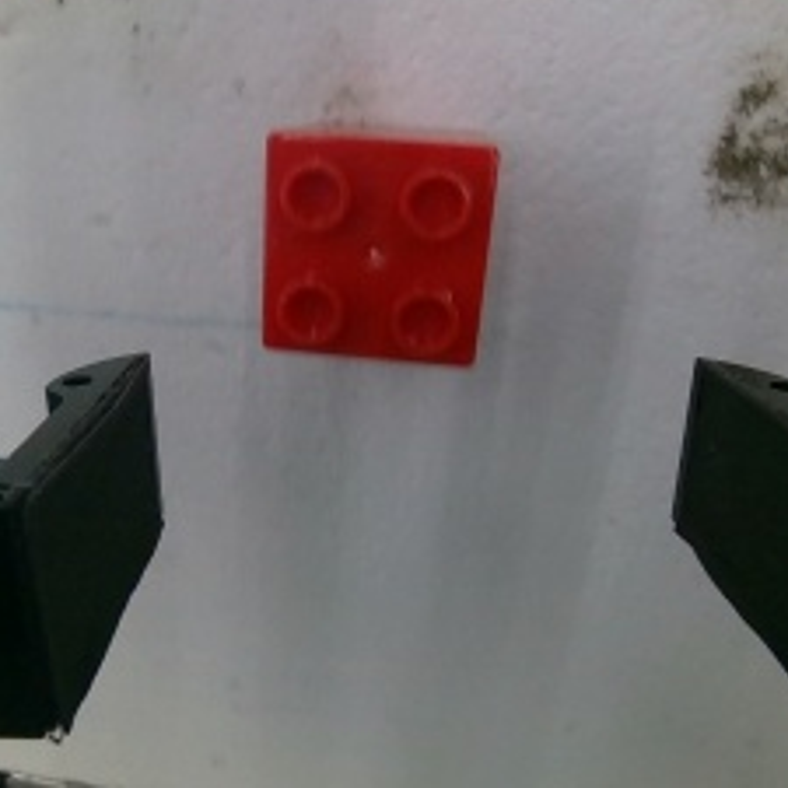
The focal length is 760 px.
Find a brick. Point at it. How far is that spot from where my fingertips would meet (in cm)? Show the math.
Where the fingertips would meet: at (412, 411), depth ≈ 11.2 cm
Brick: at (383, 250), depth ≈ 10.8 cm
Ahead = object depth − fingertip depth = 10.8 − 11.2 = -0.4 cm
Right of the fingertips ≈ -0.5 cm
Down from the fingertips ≈ -2.3 cm
Distance = √(ahead² + right² + down²) = √((-0.4)² + (-0.5)² + (-2.3)²) = 2.4 cm
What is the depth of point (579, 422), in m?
0.15
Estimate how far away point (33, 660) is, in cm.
7.0
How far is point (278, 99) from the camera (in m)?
0.14
